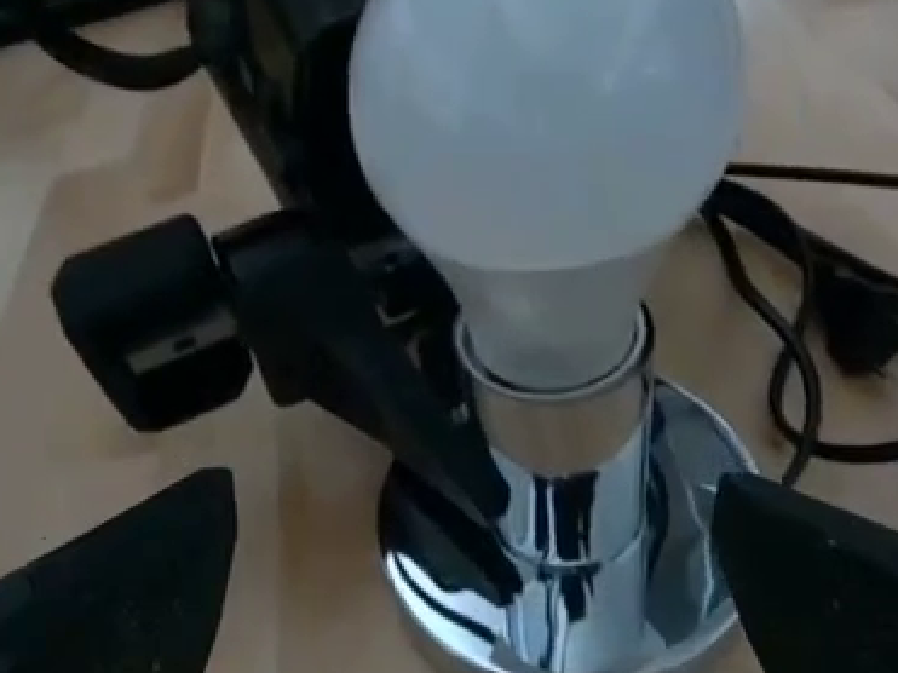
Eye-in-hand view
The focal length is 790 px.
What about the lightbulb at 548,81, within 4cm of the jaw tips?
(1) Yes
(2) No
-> 2
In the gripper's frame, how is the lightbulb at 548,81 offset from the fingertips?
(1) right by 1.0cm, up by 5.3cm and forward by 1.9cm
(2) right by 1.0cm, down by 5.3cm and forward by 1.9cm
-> 1
